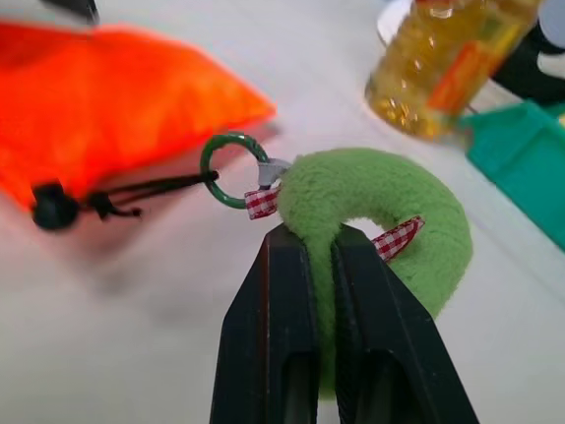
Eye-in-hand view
Along the viewing direction, how far away is the surface at (207, 120), in metres? Tell me briefly.

0.24 m or so.

Estimate depth: the surface at (343, 313). In metres, please. Answer in a sentence.

The surface at (343, 313) sits about 0.07 m away.

What's the straight distance from the surface at (433, 51) over to the surface at (552, 74), in metres? Tell me briefly.

About 0.20 m apart.

As seen in the photo, which lies farther from the camera: the surface at (552, 74) or the surface at (214, 100)? Tell me briefly.

The surface at (552, 74).

